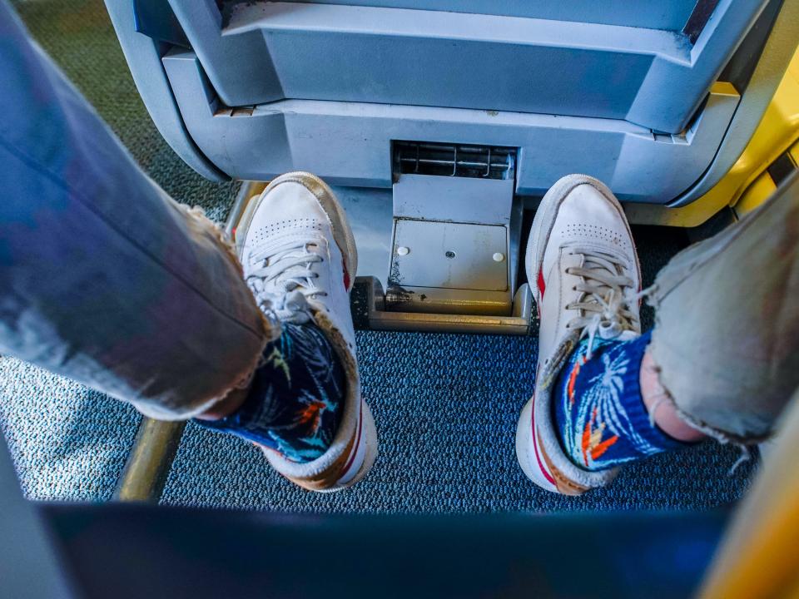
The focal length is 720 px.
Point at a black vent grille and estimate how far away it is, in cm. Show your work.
Position in the image: (454, 160)
Opposite edges: (394, 157), (515, 163)
Span in pixels = √((515 - 394)² + (163 - 157)²) = 121 px
Actual span ≈ 11.9 cm
Distance = focal length · actual span / span in pixels = 720 · 11.9 / 121 = 70.8 cm
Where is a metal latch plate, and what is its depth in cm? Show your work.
Position in the image: (449, 255)
Opposite edges: (393, 251), (507, 259)
Span in pixels = √((507 - 393)² + (259 - 251)²) = 114 px
Actual span ≈ 11.6 cm
Distance = focal length · actual span / span in pixels = 720 · 11.6 / 114 = 73.3 cm
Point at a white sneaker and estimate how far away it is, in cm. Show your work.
Position in the image: (573, 312)
Opposite edges: (548, 489), (591, 177)
Span in pixels = √((591 - 548)² + (489 - 177)²) = 315 px
Actual span ≈ 28.0 cm
Distance = focal length · actual span / span in pixels = 720 · 28.0 / 315 = 64.0 cm
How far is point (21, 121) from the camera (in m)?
0.326
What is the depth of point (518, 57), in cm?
58.8
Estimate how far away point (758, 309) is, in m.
0.350
